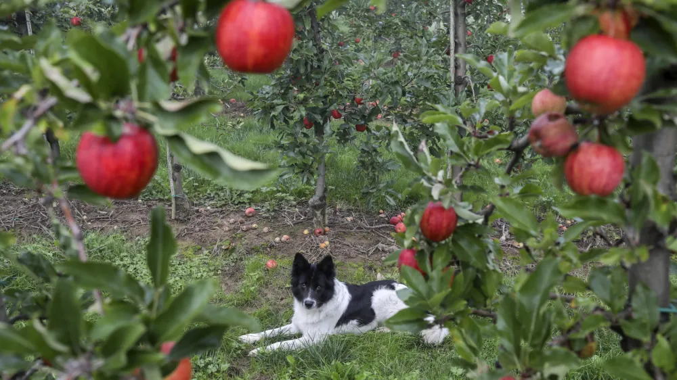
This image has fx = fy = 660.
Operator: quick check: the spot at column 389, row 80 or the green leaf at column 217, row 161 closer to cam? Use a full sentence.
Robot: Comparing how far the spot at column 389, row 80 and the green leaf at column 217, row 161 are from the camera, the nearer is the green leaf at column 217, row 161.
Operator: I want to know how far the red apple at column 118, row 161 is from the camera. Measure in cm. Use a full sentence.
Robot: The red apple at column 118, row 161 appears at a camera distance of 63.0 centimetres.
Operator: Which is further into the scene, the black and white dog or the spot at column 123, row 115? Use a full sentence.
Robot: Depth comparison of the black and white dog and the spot at column 123, row 115: the farther is the black and white dog.
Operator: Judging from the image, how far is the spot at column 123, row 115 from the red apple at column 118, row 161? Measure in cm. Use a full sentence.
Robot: The distance from the spot at column 123, row 115 to the red apple at column 118, row 161 is 4.4 centimetres.
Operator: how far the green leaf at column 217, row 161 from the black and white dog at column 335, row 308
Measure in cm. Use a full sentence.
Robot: Taking depth into account, the green leaf at column 217, row 161 and the black and white dog at column 335, row 308 are 194.8 centimetres apart.
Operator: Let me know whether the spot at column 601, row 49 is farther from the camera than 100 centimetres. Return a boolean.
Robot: false
